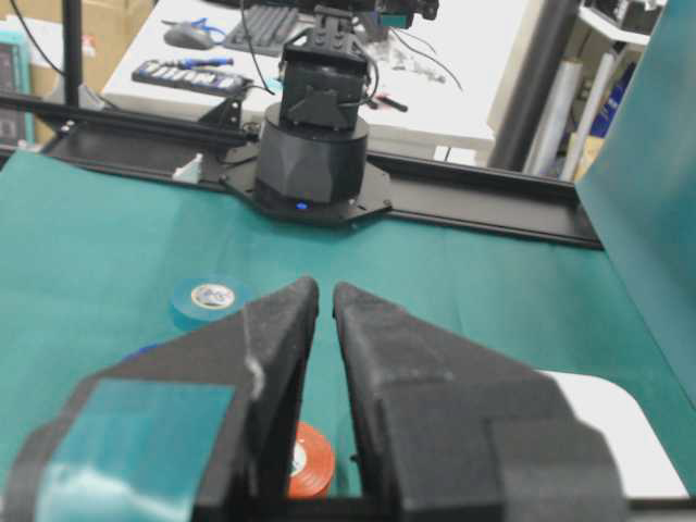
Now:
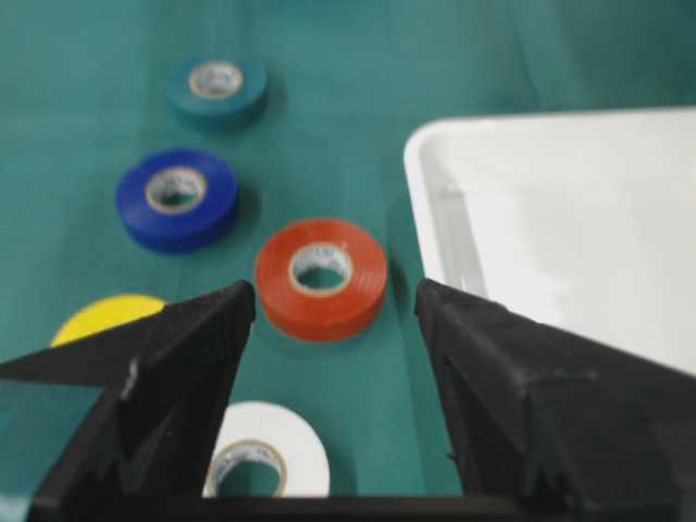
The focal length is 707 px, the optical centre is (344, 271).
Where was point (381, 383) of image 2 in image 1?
out of view
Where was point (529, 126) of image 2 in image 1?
hidden
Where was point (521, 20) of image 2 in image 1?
[460, 293]
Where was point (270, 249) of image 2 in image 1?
hidden
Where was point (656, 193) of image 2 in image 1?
hidden
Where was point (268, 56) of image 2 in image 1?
[255, 285]
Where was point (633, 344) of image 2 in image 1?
out of view
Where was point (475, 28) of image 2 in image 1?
[424, 293]
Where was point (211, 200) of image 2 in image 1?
hidden
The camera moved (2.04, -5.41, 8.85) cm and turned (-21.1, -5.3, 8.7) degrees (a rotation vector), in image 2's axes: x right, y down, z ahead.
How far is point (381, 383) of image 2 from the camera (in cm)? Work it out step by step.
Match in image 1: out of view, so can't triangulate
Depth by eye ≈ 37.0 cm
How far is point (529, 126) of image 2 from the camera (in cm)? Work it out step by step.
Match in image 1: hidden, so can't triangulate
Depth by eye ≈ 43.7 cm
